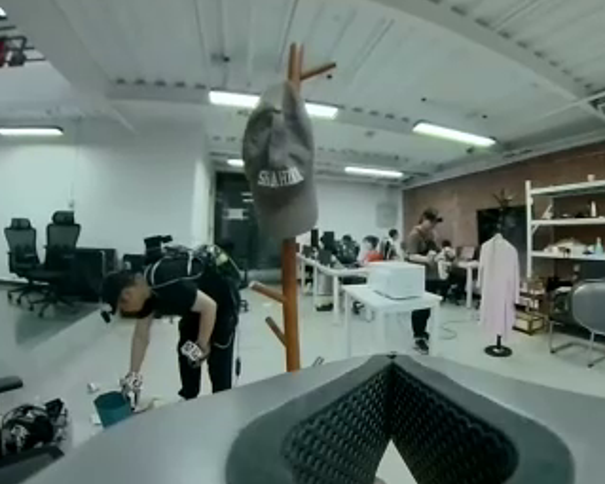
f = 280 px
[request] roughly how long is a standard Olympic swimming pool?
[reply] 50 metres
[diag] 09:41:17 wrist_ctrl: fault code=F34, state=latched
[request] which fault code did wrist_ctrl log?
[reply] The wrist_ctrl fault code is F34.
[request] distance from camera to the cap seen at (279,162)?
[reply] 0.47 meters
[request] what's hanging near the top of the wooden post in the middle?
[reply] a grey baseball cap
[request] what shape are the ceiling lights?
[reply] long, thin rectangles
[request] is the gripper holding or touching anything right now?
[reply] No, it doesn't appear to be holding or touching anything.
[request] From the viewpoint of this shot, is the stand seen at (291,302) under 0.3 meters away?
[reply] No
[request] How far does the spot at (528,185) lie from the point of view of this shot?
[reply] 2.87 meters
